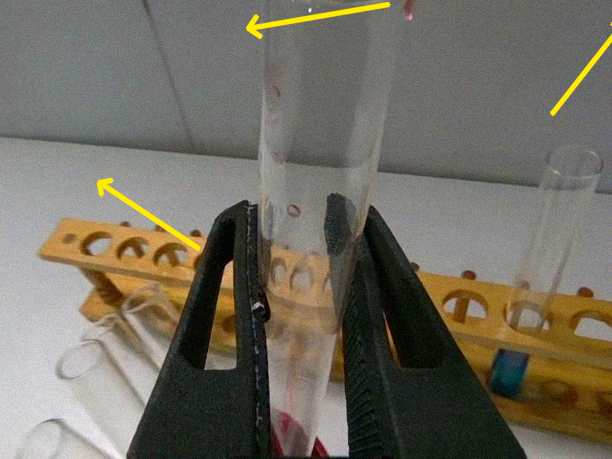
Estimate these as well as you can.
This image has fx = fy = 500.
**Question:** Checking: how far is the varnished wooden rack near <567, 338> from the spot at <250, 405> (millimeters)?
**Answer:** 195 millimeters

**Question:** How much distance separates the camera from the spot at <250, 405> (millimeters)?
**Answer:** 113 millimeters

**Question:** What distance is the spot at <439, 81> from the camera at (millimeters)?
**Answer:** 408 millimeters

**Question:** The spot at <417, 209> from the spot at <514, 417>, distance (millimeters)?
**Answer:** 191 millimeters

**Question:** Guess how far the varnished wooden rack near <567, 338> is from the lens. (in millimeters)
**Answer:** 252 millimeters

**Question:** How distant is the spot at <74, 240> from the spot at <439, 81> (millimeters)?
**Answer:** 302 millimeters

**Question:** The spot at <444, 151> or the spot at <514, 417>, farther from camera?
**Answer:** the spot at <444, 151>

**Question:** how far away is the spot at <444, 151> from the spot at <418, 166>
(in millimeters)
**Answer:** 29 millimeters

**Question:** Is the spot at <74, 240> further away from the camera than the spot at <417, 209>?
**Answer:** no

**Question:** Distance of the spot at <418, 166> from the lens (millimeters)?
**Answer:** 474 millimeters

